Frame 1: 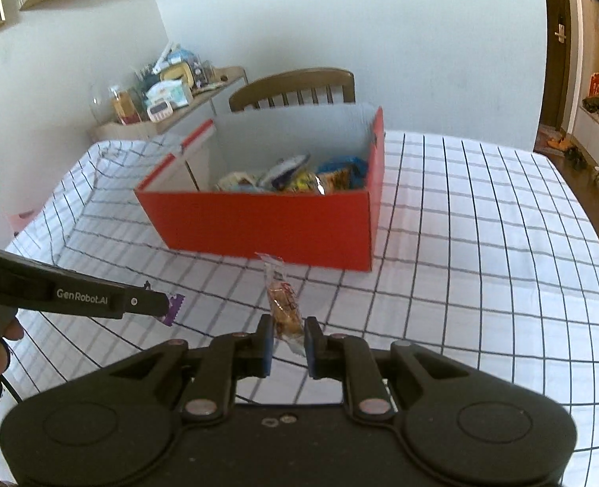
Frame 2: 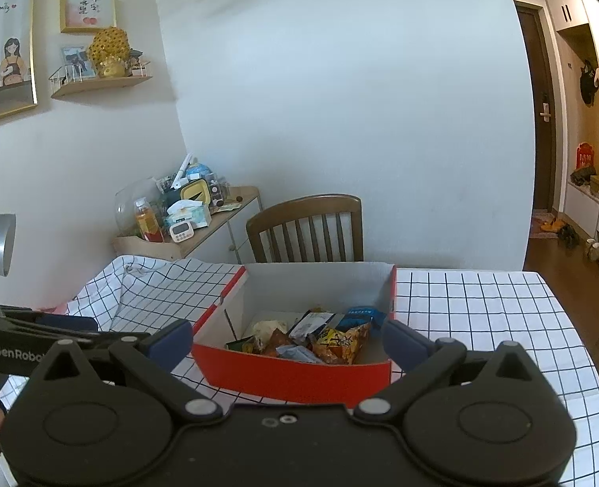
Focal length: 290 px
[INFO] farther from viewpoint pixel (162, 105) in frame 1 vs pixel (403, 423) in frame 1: pixel (162, 105) in frame 1
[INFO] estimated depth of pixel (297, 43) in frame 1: 39.0 inches
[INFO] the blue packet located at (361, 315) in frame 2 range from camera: 18.2 inches
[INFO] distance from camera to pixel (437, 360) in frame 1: 2.9 inches
